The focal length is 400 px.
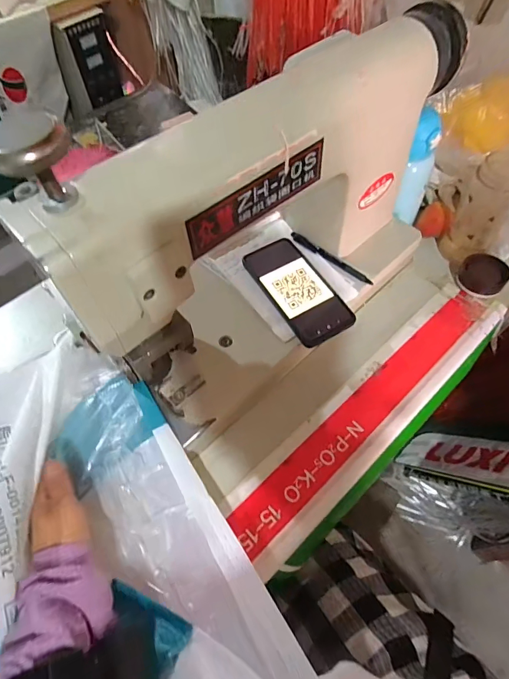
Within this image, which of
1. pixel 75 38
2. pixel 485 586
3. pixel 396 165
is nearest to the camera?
pixel 396 165

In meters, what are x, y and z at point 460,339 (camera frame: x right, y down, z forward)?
(0.281, 0.000, 0.556)

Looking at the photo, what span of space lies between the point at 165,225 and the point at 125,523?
305mm

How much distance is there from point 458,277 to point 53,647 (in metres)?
0.634

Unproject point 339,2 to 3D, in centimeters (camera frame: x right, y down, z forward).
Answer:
(17.1, -67.7, 82.0)

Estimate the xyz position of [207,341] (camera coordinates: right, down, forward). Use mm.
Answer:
(-61, 3, 516)

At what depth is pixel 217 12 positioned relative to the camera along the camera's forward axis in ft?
3.882

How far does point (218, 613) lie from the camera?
363 millimetres

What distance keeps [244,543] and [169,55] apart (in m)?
1.550

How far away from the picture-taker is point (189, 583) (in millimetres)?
382

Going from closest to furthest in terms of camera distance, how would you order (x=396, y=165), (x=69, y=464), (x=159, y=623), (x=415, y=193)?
1. (x=159, y=623)
2. (x=69, y=464)
3. (x=396, y=165)
4. (x=415, y=193)

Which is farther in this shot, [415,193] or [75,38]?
[75,38]

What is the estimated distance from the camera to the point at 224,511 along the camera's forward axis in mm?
455

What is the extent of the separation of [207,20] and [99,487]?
1.316 metres

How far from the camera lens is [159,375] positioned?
0.495 m

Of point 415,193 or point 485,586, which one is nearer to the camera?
point 415,193

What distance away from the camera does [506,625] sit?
952mm

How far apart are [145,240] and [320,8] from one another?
83.1 cm

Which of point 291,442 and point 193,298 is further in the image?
point 193,298

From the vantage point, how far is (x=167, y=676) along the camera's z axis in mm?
327

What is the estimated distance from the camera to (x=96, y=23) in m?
1.292

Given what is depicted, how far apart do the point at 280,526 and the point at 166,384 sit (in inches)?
8.14

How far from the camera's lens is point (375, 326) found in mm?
583
